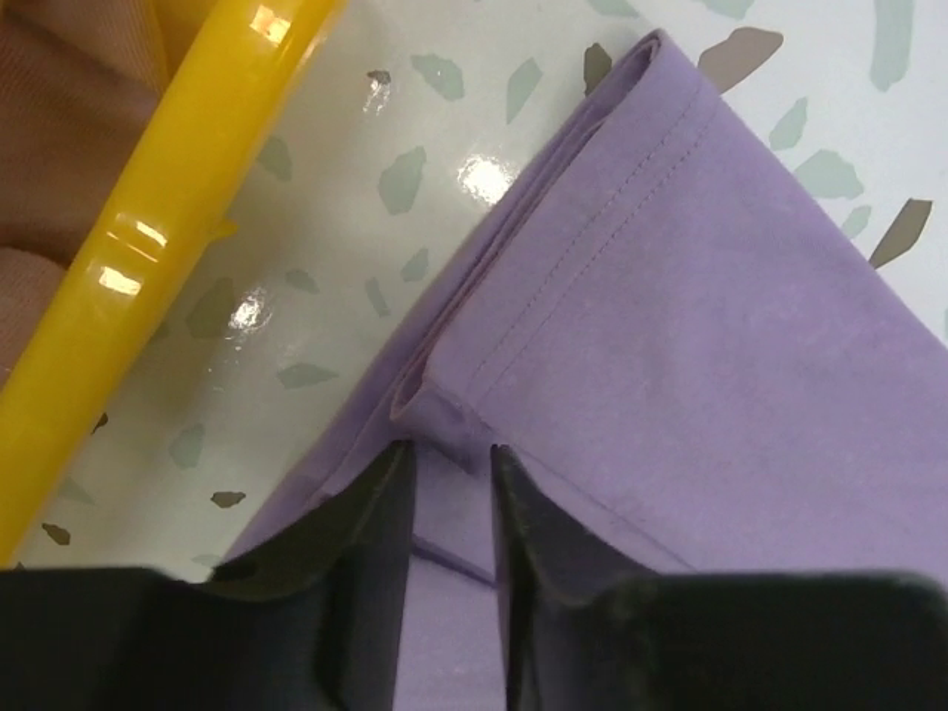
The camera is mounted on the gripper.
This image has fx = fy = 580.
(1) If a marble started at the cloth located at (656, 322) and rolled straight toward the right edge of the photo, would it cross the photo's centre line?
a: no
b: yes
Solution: a: no
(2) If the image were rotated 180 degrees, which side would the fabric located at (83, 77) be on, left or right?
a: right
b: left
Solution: a: right
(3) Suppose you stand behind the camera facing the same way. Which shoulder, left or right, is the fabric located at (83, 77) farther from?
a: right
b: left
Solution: a: right
